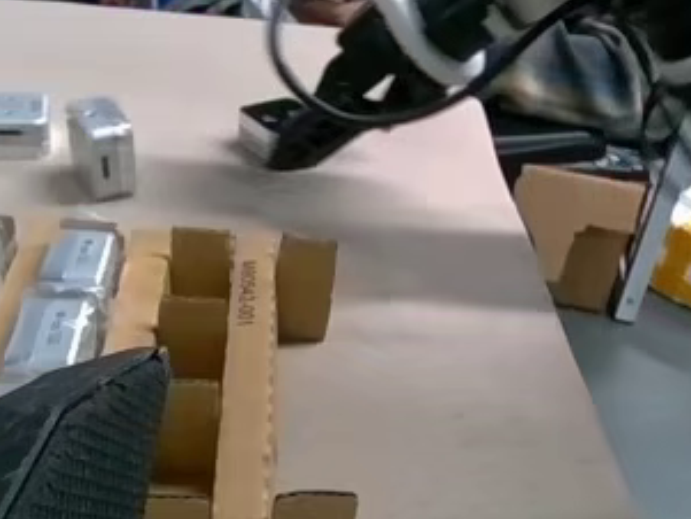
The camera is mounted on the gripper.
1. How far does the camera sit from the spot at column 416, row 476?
32.9 cm
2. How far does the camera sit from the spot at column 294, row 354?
38.3 cm
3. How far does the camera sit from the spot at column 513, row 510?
31.9 cm
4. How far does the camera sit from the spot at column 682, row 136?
44.1 cm
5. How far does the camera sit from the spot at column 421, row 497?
32.0 cm
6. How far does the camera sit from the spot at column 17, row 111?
50.7 cm
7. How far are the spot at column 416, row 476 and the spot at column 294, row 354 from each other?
8.2 cm
